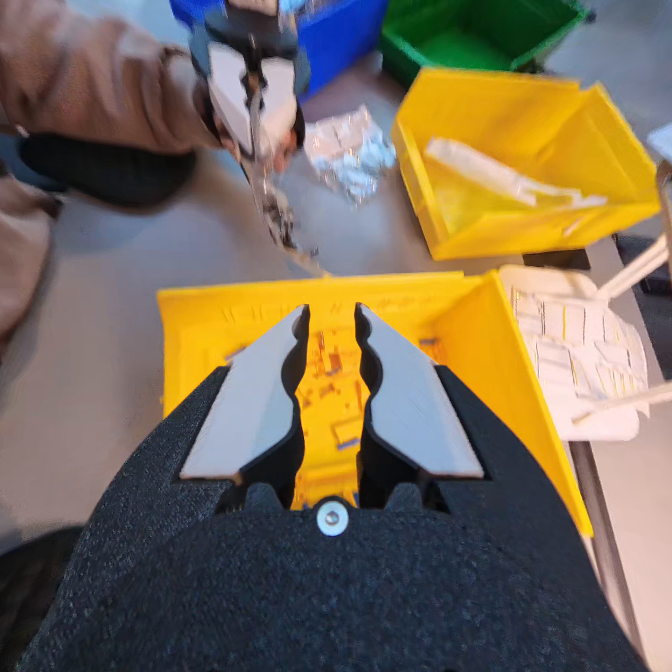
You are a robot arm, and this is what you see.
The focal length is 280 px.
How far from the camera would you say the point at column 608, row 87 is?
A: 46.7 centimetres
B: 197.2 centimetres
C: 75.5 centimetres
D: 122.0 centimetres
B: 197.2 centimetres
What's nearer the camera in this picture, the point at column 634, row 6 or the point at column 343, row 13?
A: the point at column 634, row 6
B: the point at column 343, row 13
B: the point at column 343, row 13
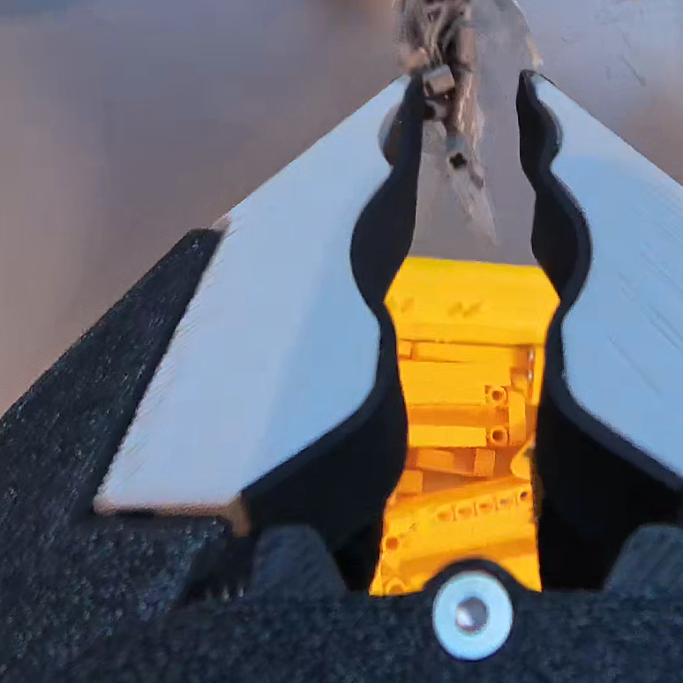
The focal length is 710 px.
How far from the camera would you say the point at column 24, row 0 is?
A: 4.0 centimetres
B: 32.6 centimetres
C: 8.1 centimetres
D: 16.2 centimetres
B: 32.6 centimetres
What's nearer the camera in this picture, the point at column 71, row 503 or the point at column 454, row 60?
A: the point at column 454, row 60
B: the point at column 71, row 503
B: the point at column 71, row 503
